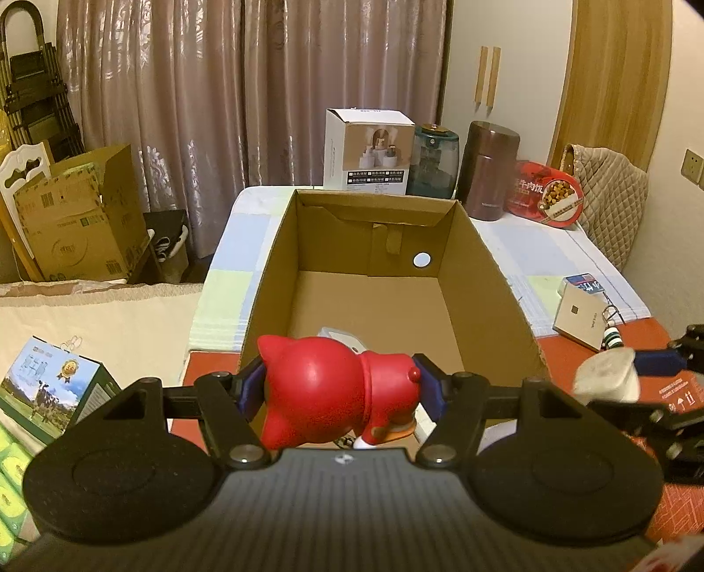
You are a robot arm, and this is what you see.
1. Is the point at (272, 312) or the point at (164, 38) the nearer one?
The point at (272, 312).
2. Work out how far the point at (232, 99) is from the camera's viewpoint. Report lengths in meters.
1.237 metres.
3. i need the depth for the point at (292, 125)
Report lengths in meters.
1.330 metres.
